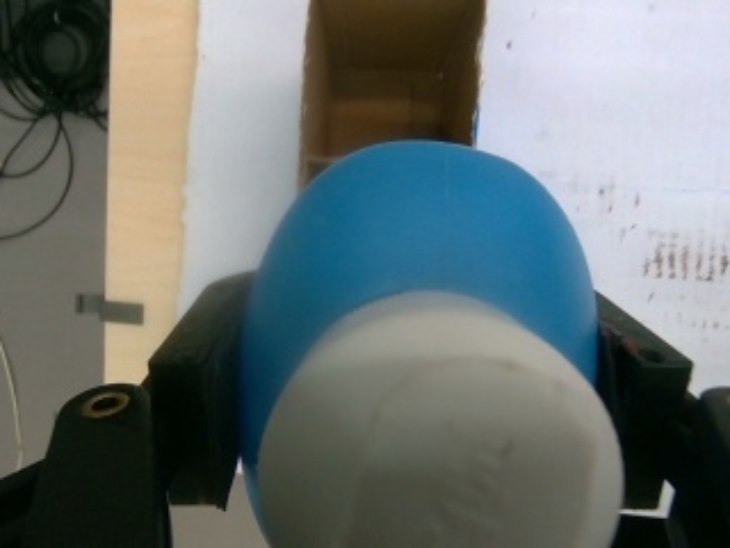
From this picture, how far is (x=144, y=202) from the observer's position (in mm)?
467

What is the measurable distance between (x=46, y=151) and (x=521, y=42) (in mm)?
1092

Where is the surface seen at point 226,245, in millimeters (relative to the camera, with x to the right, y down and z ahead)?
(-128, -26, 454)

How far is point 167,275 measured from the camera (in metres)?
0.473

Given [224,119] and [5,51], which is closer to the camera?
[224,119]

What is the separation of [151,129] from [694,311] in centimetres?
52.3

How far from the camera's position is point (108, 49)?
3.440ft

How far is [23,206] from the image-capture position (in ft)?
3.652

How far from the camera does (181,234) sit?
0.468 meters

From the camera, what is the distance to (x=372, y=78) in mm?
429

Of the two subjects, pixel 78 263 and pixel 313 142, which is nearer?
pixel 313 142

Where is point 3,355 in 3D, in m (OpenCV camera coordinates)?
(-0.875, 0.196, 1.155)

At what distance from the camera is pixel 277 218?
1.473 feet

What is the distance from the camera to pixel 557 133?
436 millimetres

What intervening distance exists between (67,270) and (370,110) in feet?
3.283

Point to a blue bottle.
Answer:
(420, 309)

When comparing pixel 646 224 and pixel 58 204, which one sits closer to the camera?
pixel 646 224

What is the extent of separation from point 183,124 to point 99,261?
815 millimetres
